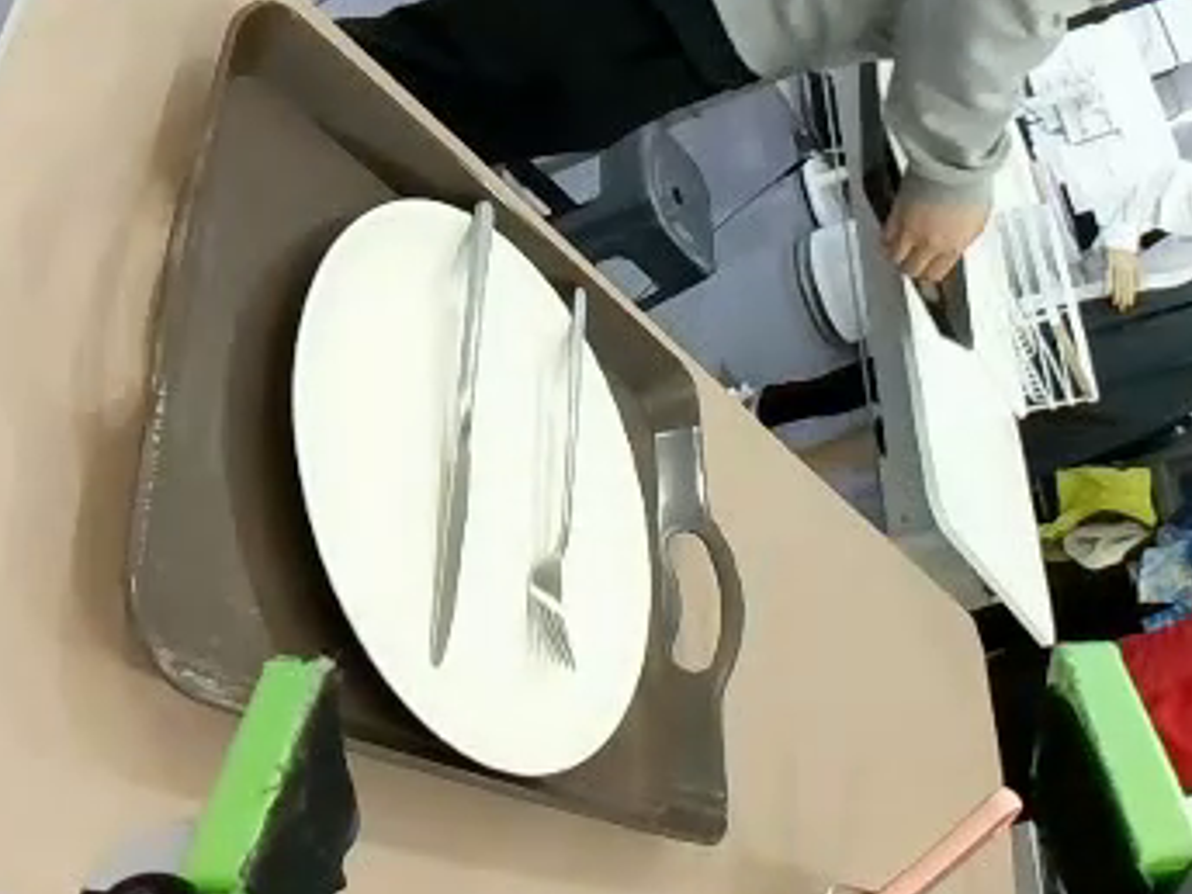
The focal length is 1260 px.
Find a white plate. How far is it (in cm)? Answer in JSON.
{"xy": [382, 313], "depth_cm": 51.2}
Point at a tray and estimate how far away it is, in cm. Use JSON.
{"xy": [306, 143], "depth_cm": 52.3}
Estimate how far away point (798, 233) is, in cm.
330.9
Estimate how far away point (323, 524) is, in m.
0.432
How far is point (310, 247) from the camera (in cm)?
50.6
